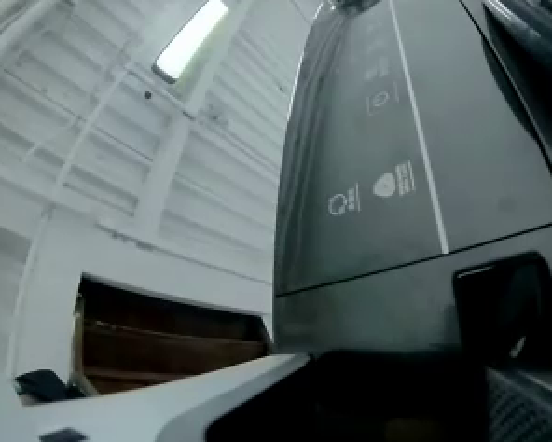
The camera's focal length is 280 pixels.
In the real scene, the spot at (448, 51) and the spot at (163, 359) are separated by 1.8 m, point to point.
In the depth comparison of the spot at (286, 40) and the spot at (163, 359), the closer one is the spot at (163, 359).
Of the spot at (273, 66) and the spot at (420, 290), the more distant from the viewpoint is the spot at (273, 66).
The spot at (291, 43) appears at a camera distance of 3.8 m.
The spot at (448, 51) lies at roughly 0.1 m from the camera.
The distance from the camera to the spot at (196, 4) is 2.6 m.
